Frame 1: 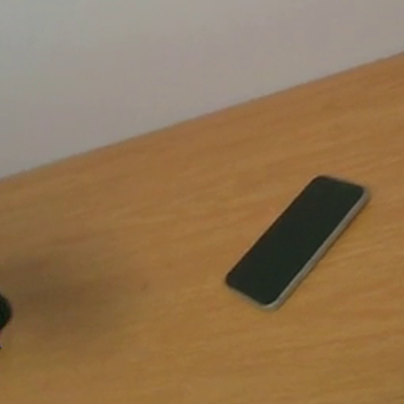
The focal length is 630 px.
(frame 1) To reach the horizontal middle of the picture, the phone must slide left.
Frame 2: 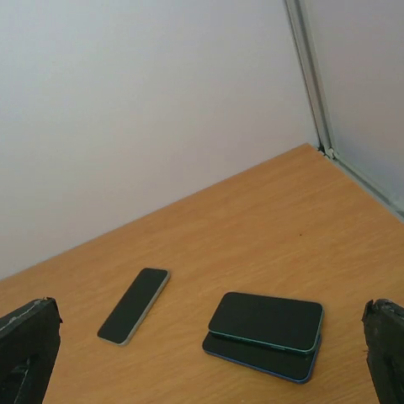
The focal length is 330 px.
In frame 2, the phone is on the left.
